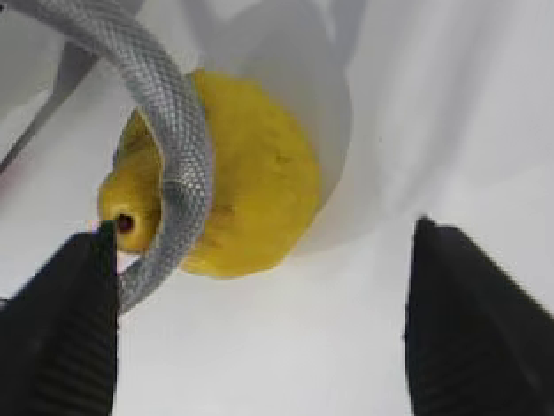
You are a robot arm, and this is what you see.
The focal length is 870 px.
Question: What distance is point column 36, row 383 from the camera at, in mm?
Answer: 86mm

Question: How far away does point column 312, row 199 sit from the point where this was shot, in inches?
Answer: 12.0in

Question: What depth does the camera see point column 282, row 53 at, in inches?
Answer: 13.4in

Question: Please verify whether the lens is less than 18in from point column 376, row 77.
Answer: yes

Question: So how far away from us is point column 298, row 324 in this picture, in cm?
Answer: 33.4cm

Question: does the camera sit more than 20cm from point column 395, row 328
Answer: yes

